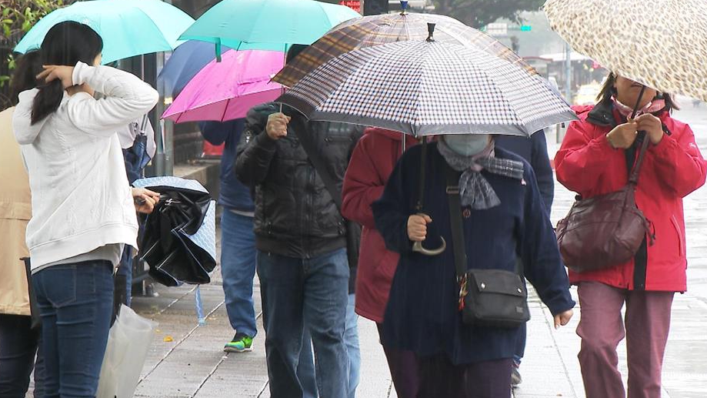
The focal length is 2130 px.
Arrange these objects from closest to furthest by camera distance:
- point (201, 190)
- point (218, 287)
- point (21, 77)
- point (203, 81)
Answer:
point (21, 77) → point (201, 190) → point (203, 81) → point (218, 287)

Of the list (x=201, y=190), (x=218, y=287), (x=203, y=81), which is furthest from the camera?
(x=218, y=287)

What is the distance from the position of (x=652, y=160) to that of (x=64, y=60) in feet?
8.40

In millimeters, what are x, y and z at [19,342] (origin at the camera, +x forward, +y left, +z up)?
(9262, 1450, -622)

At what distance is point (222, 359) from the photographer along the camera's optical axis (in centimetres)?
1372

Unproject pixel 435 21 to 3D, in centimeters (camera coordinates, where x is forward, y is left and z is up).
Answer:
(828, -32, 69)

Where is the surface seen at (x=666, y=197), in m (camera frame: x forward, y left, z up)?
(9.19, -1.35, 0.01)

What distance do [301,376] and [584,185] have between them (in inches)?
84.6

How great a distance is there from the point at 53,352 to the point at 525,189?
6.29 ft

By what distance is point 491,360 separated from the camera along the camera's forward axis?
24.9ft

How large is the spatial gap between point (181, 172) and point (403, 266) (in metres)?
18.0

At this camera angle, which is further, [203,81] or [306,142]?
[203,81]

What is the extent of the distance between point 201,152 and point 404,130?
76.0 ft

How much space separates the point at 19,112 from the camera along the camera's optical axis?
8.03 m

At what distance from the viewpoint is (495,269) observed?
7.59 metres

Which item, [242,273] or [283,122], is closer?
[283,122]

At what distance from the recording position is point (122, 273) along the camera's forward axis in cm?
940

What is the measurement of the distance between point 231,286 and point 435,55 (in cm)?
662

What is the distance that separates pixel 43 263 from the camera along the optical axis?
793cm

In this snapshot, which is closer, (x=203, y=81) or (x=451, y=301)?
(x=451, y=301)

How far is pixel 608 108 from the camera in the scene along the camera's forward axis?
9281 mm

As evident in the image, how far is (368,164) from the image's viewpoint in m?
8.53

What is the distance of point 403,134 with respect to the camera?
8.51m
